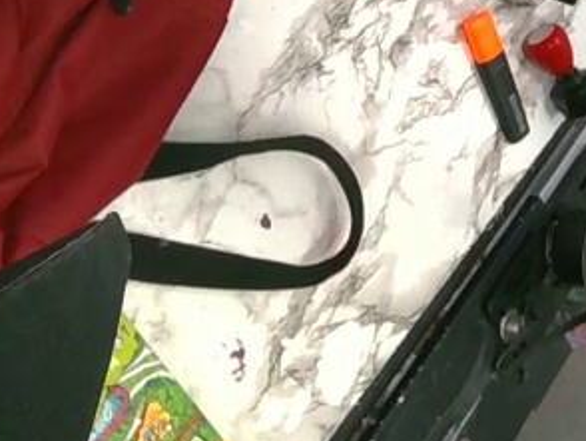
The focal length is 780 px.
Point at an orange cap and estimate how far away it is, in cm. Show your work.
Position in the image: (477, 30)
Edges: (473, 14), (491, 60)
Size in the image = sqrt((491 - 473)**2 + (60 - 14)**2) = 49 px
Physical size ~ 3.8 cm
Depth = focal length * physical size / size in the image = 780 * 3.8 / 49 = 60.5 cm
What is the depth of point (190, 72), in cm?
41.3
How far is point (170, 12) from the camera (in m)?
0.400
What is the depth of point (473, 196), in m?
0.598
